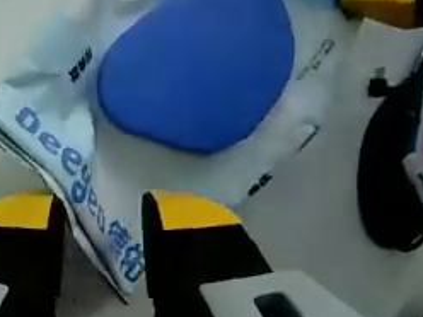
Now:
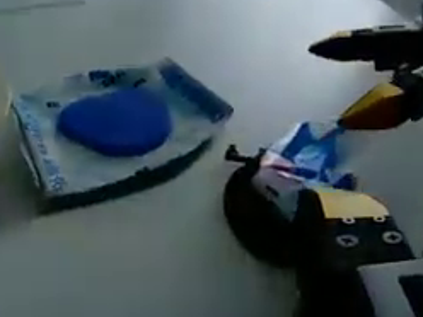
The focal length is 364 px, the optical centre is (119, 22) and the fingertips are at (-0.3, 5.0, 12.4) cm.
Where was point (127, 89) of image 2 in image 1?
out of view
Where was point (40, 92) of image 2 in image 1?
[50, 44]
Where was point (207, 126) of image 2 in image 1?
[338, 33]
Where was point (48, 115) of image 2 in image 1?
[78, 101]
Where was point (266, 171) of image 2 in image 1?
[420, 150]
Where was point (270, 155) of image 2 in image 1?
out of view
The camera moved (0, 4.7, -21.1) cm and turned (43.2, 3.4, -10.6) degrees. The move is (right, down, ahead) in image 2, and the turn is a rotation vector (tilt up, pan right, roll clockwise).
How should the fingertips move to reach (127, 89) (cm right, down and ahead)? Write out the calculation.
In image 1: out of view, so can't triangulate
Depth by eye ~ 36.7 cm
Right of the camera = (x - centre x) * depth / focal length = (127 - 119) * 36.7 / 364 = 0.8 cm
Down from the camera = (y - centre y) * depth / focal length = (89 - 22) * 36.7 / 364 = 6.8 cm
Offset = (right, down, depth) - fingertips = (0.8, 6.8, 36.7) - (-0.3, 5.0, 12.4) = (1.1, 1.8, 24.3) cm
Would the fingertips close on that exact spot? no
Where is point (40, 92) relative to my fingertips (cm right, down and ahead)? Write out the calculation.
In image 1: (50, 44)
Lens distortion: small
Corrected for the turn = (50, 44) rotated by (-43.2, -3.4, 10.6) degrees = (-47, 382)
Disparity in y = 382 - 92 = 290 px
Pixels from centre = 382 - 22 = 360 px
Depth = (focal length * move down - pixels from centre * move ahead) / disparity = (364 * 4.7 - 360 * (-21.1)) / 290 = (1710.8 - (-7596)) / 290 = 9306.8 / 290 = 32.1 cm
Right of the camera ~ -7.2 cm
Down from the camera ~ 6.4 cm
Offset = (right, down, depth) - fingertips = (-7.2, 6.4, 32.1) - (-0.3, 5.0, 12.4) = (-6.9, 1.4, 19.7) cm
Would the fingertips close on that exact spot? no
